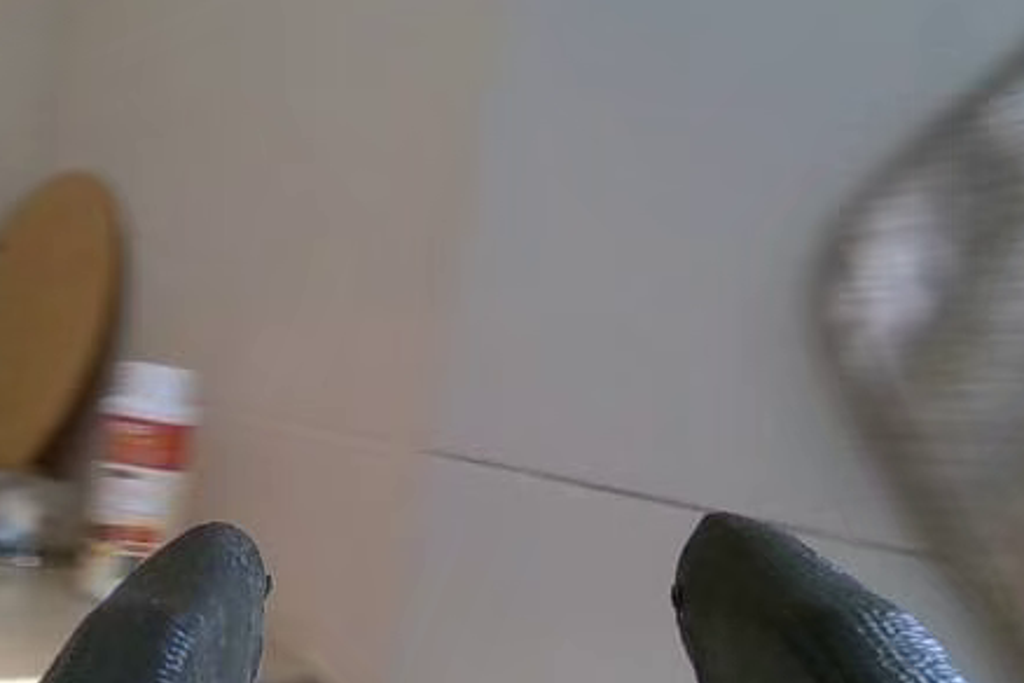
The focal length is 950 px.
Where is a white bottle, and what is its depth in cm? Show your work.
Location: (148, 417)
Opposite edges: (94, 476), (186, 489)
Size in pixels = √((186 − 94)² + (489 − 476)²) = 93 px
Real size ≈ 5.0 cm
Depth = focal length × real size / size in pixels = 950 × 5.0 / 93 = 51.1 cm
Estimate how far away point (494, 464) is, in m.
0.443
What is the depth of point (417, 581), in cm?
47.1
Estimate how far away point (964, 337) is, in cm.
28.1
